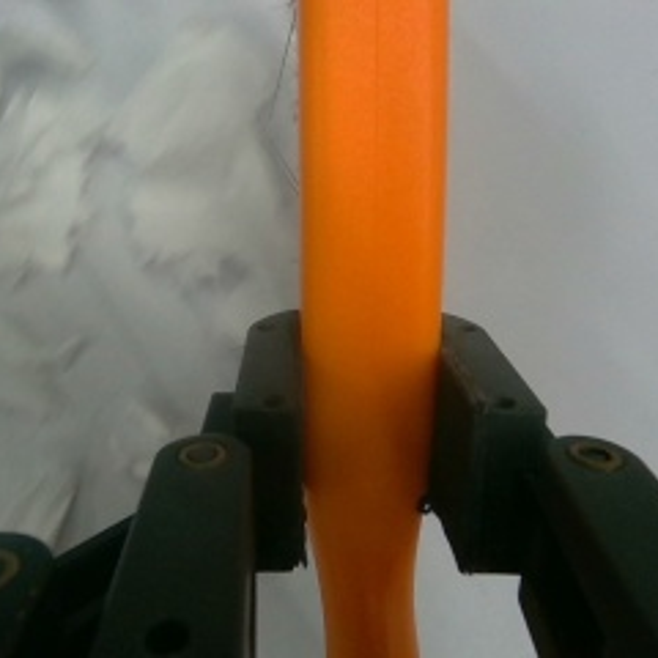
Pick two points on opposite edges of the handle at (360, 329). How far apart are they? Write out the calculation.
Actual span ~ 2.1 cm
Edges: (302, 329), (440, 329)
Span in the image = 440 - 302 = 138 px
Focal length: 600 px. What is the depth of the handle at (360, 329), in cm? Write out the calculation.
Distance = focal length * actual span / span in the image = 600 * 2.1 / 138 = 9.1 cm
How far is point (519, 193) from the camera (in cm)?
19.4
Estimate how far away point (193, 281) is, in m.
0.184
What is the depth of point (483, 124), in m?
0.196
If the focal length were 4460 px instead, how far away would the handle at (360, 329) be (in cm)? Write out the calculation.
Distance = focal length * actual span / span in the image = 4460 * 2.1 / 138 = 67.9 cm
